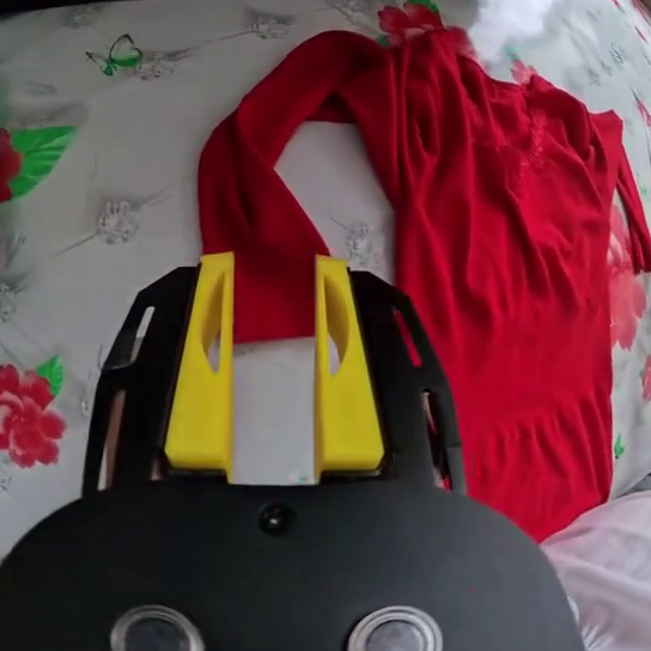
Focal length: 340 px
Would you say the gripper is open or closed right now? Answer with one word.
Open
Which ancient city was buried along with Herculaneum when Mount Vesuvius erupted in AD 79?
Pompeii was buried along with Herculaneum in that eruption.
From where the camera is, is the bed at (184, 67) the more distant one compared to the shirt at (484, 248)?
No.
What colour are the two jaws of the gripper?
Bright yellow
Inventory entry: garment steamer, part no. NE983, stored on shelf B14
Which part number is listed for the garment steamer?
NE983
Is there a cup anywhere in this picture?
No, there is no cup in the picture.
